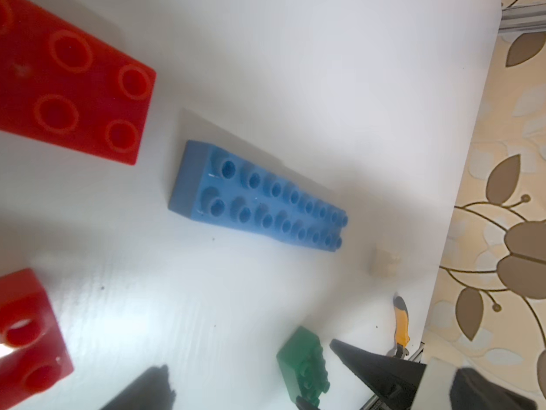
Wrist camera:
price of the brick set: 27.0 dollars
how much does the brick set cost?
27.0 dollars
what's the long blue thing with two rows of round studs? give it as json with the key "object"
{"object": "toy building brick"}
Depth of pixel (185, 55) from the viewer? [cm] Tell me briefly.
13.2 centimetres, roughly.
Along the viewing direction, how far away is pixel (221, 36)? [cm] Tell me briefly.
14.1 centimetres or so.
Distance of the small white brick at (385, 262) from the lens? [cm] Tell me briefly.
About 31.5 centimetres.
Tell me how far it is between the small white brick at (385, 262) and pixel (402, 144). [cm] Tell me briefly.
Approximately 12.6 centimetres.
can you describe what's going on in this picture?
a few toy building bricks in red, blue and green are spread out on a shiny white surface, with dark gripper fingers poking in at the bottom. off to the right there's a beige patterned area with brown leaves and flowers, and a small yellow and black object sits near the edge of the white surface.
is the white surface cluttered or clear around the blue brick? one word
clear
